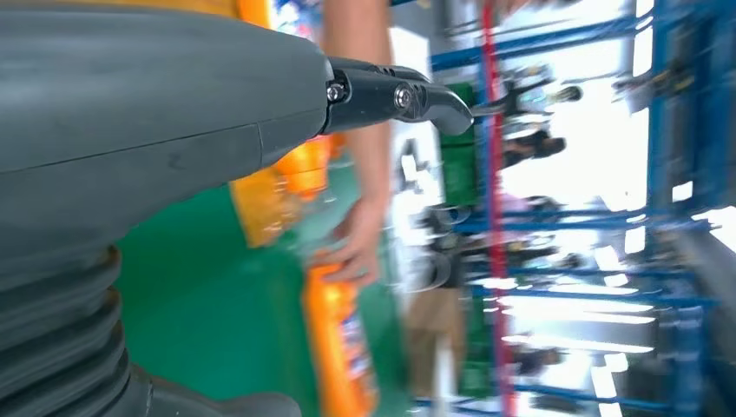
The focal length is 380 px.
**Question:** What's the range from the camera to the surface at (334, 340)?
**Answer:** 19.3 inches

**Question:** What distance is the surface at (321, 302) from the camera at?
**Answer:** 19.2 inches

**Question:** Give me the depth of the surface at (313, 378).
**Answer:** 20.3 inches

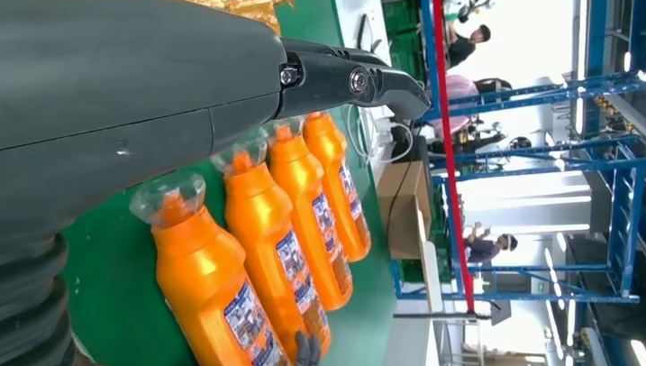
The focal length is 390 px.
**Question:** What's the range from the camera to the surface at (214, 361)?
**Answer:** 13.6 inches

**Question:** What distance is the surface at (204, 294) from the camera at?
**Answer:** 12.8 inches

**Question:** Give me the depth of the surface at (104, 214).
**Answer:** 11.9 inches

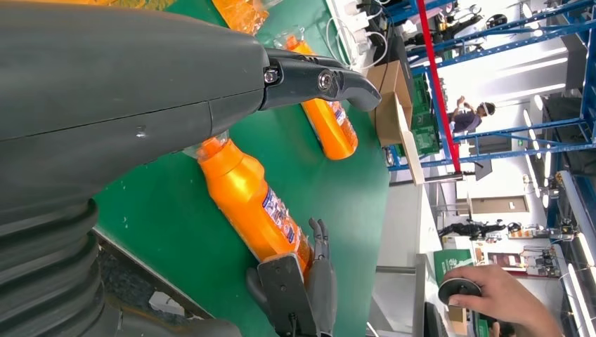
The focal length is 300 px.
**Question:** What's the range from the camera to the surface at (232, 189)?
**Answer:** 13.9 inches

